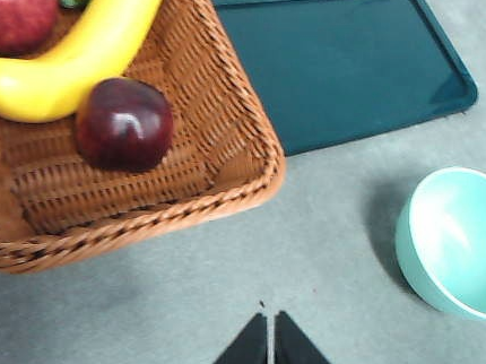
Prompt: If a rail moved the gripper sideways until it reached the banana at [41, 89], would it carry the gripper left or right in the camera image? Answer in JSON.
Response: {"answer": "left"}

Prompt: Counting pixel columns from the left edge, does the bowl at [470, 245] come before the middle column? Answer in JSON.
Response: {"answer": "no"}

